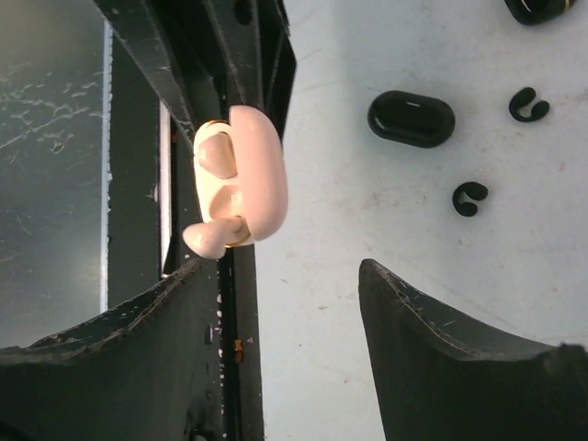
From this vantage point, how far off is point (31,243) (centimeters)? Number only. 41.3
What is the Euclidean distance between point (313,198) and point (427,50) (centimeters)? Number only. 15.6
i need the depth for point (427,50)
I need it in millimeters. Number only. 332
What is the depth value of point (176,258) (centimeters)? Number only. 36.9
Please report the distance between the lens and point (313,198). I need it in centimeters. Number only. 34.1
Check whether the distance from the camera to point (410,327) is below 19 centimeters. Yes.
